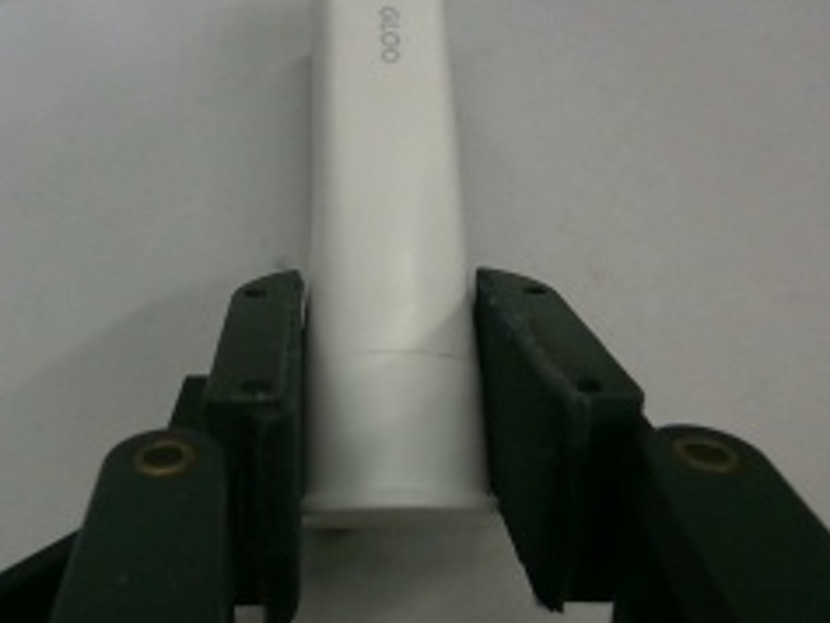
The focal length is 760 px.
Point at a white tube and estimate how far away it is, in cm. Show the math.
Location: (390, 236)
Edges: (313, 227), (464, 227)
Size in the image = 464 - 313 = 151 px
Physical size ≈ 1.8 cm
Depth = focal length × physical size / size in the image = 760 × 1.8 / 151 = 9.1 cm
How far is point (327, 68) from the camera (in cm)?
9.9
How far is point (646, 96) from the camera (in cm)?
15.2
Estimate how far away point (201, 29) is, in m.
0.143
